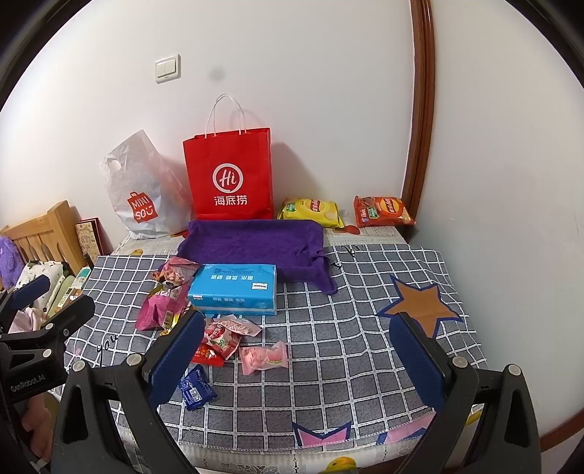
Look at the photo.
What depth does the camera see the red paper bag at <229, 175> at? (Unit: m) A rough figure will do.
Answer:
0.57
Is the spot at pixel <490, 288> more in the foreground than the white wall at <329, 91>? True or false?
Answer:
true
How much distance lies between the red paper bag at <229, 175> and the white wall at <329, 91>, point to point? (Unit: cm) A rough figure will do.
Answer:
39
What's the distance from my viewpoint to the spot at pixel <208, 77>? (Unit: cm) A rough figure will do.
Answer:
52
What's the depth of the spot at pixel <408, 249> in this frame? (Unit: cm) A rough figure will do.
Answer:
56
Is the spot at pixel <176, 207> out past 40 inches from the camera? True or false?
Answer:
false
